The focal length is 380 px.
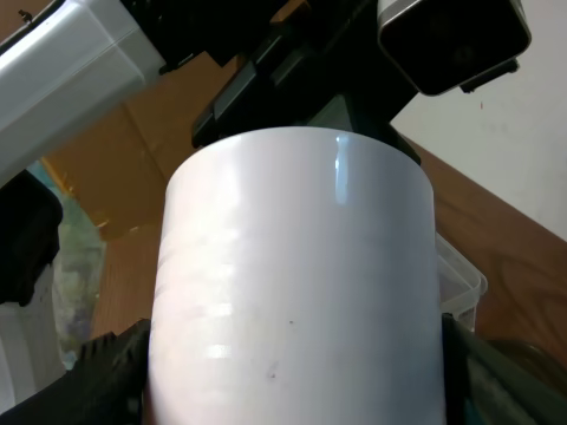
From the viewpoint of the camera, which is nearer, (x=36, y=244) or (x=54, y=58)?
(x=54, y=58)

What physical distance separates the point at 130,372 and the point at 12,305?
27.3cm

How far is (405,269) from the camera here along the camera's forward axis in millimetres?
81

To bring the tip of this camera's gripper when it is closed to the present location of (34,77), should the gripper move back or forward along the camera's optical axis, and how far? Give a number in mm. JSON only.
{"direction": "forward", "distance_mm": 111}

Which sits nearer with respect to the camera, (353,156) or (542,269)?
(353,156)

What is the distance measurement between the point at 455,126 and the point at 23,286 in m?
0.737

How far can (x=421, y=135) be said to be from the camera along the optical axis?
2.942ft

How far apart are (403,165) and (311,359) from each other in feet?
0.157

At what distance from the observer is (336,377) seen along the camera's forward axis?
0.225ft

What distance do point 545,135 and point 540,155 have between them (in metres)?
0.034

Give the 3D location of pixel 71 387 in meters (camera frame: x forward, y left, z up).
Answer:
(0.065, 0.036, -0.030)

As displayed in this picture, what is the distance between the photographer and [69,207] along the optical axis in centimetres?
96.8

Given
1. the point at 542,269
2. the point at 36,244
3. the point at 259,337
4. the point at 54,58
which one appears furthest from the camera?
the point at 542,269

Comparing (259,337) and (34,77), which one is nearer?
(259,337)

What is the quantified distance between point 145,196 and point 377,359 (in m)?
0.962

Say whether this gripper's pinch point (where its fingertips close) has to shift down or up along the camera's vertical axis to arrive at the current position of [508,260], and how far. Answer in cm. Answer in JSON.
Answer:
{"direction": "down", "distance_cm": 4.0}

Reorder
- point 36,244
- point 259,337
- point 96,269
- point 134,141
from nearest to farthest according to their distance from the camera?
1. point 259,337
2. point 36,244
3. point 134,141
4. point 96,269

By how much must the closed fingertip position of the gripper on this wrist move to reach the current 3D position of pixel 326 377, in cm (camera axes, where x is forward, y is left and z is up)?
(-2.6, -0.8, 0.5)

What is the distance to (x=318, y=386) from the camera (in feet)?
0.223

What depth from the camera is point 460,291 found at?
19.52 inches

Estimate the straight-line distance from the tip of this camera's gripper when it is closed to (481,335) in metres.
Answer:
0.505

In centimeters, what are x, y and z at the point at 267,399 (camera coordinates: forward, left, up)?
(6.8, 0.3, -3.3)

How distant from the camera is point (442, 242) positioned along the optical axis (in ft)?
1.763

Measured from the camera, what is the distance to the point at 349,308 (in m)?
0.073

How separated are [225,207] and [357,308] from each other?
0.112 ft

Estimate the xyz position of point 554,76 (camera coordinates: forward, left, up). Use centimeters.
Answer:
(48.9, -35.1, 17.6)

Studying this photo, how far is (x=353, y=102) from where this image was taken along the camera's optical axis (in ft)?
0.517
